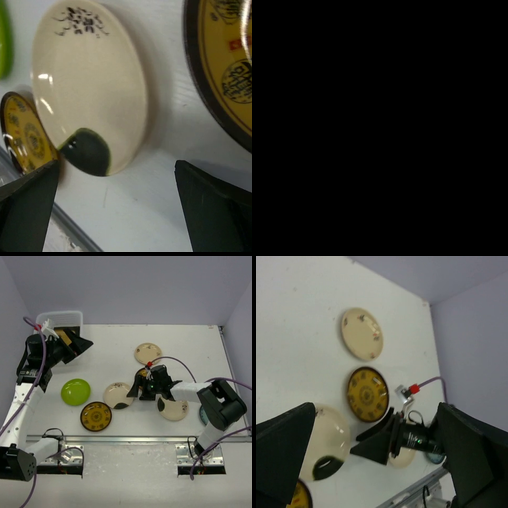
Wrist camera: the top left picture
- gripper lateral delta to the brown-yellow plate at pixel 242,71: right by 6.6 cm
- forward reach from the jaw tips to the brown-yellow plate at pixel 242,71: 1.5 cm
